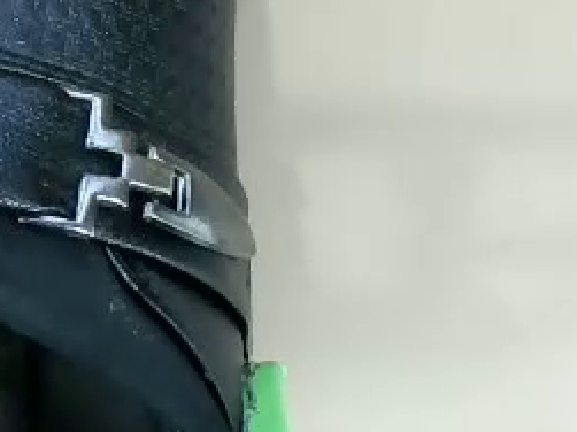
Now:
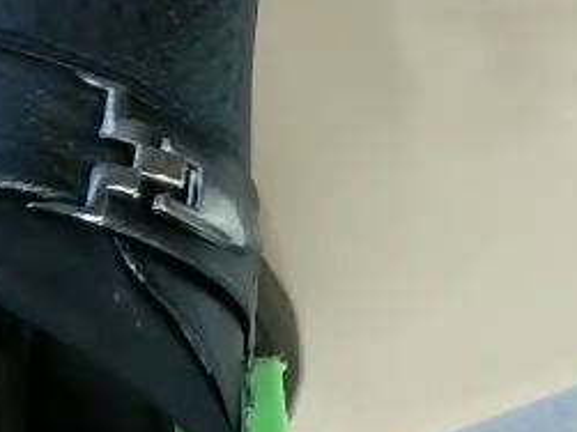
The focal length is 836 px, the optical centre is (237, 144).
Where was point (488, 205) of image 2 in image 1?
[374, 238]
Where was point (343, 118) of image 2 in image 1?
hidden
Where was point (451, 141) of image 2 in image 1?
[307, 101]
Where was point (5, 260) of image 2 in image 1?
on the gripper
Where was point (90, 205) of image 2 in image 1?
moved
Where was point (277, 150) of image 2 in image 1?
out of view
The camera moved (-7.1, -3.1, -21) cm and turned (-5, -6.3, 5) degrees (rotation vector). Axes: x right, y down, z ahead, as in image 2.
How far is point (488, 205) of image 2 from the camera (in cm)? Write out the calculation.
Same point in image 1: (374, 238)
Lens distortion: too large to triangulate
Estimated depth ≈ 43.0 cm
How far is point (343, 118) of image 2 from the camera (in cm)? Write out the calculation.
Same point in image 1: hidden, so can't triangulate
Estimated depth ≈ 42.3 cm
